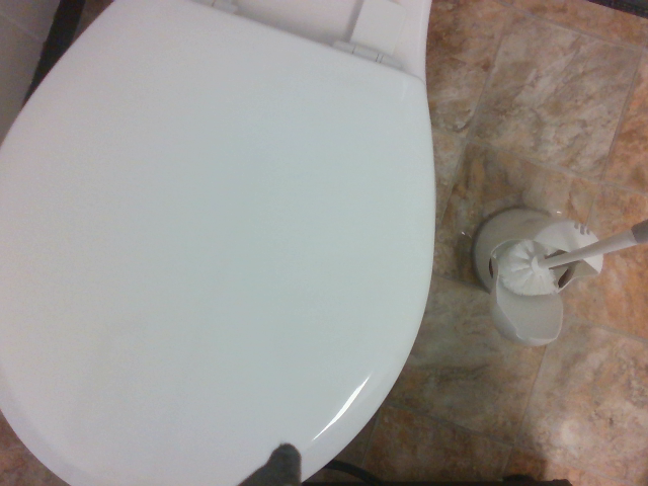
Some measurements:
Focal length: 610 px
Camera distance of the point at (501,461)? Round it. -> ~0.69m
Checking: how far is the point at (520,126) from my camera right now? Round it. -> ~0.71m
How much distance separates the camera from the point at (463,338)? Round it. -> ~0.70m
the depth at the point at (604,87)? Round it. -> ~0.71m
What depth does the camera see the point at (588,317) at? Round it. -> ~0.70m
i need the depth for the point at (611,351)
Round it. -> ~0.69m
Quick one: depth of the point at (426,455)? Round it. -> ~0.69m
